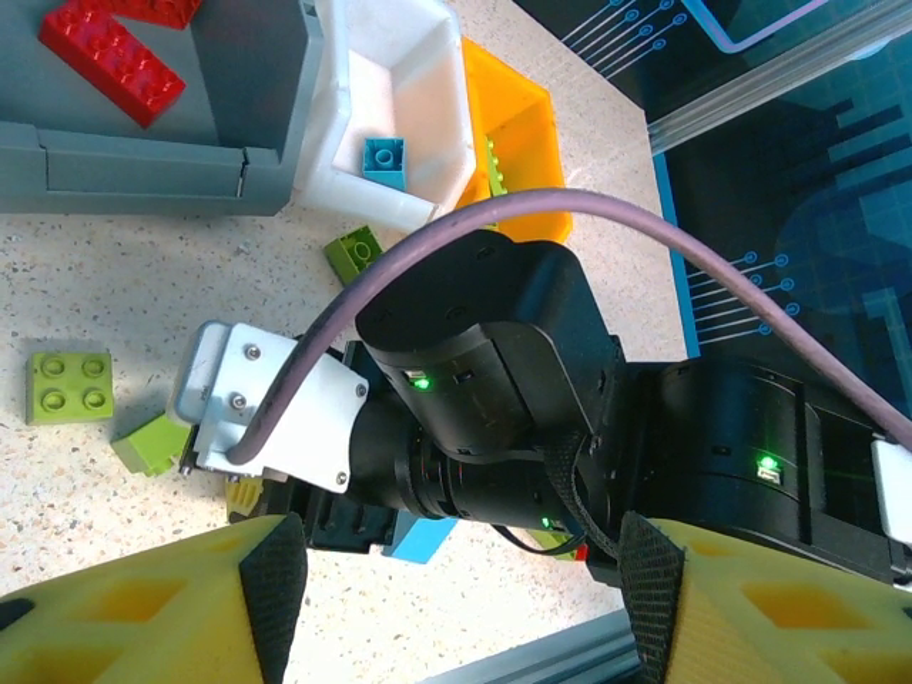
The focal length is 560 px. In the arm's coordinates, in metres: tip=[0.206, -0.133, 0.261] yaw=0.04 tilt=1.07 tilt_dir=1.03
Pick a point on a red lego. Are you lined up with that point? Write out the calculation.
Red lego: at (80, 32)
Going straight down, the gripper lands at: (92, 539)
Gap right in the picture ≈ -0.063 m
Gap up in the picture ≈ 0.254 m
Picture right, in the arm's axes = (cos(yaw), sin(yaw)) = (cos(0.04), sin(0.04)) = (0.999, 0.040)
Picture up, in the arm's axes = (-sin(yaw), cos(yaw)) = (-0.040, 0.999)
Move = gap right * picture right + gap up * picture up = -0.063 * (0.999, 0.040) + 0.254 * (-0.040, 0.999) = (-0.073, 0.251) m
Goal = tip + move = (0.206, -0.133) + (-0.073, 0.251) = (0.133, 0.118) m
Distance to move = sqrt((-0.073)^2 + 0.251^2) = 0.261 m
Lined up (within 0.02 m)? 0.261 >= 0.02, so no
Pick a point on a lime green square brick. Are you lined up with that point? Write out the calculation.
Lime green square brick: at (71, 385)
Going straight down, the gripper lands at: (92, 539)
Gap right in the picture ≈ -0.026 m
Gap up in the picture ≈ 0.067 m
Picture right, in the arm's axes = (cos(yaw), sin(yaw)) = (cos(0.04), sin(0.04)) = (0.999, 0.040)
Picture up, in the arm's axes = (-sin(yaw), cos(yaw)) = (-0.040, 0.999)
Move = gap right * picture right + gap up * picture up = -0.026 * (0.999, 0.040) + 0.067 * (-0.040, 0.999) = (-0.029, 0.066) m
Goal = tip + move = (0.206, -0.133) + (-0.029, 0.066) = (0.177, -0.067) m
Distance to move = sqrt((-0.029)^2 + 0.066^2) = 0.072 m
Lined up (within 0.02 m)? 0.072 >= 0.02, so no
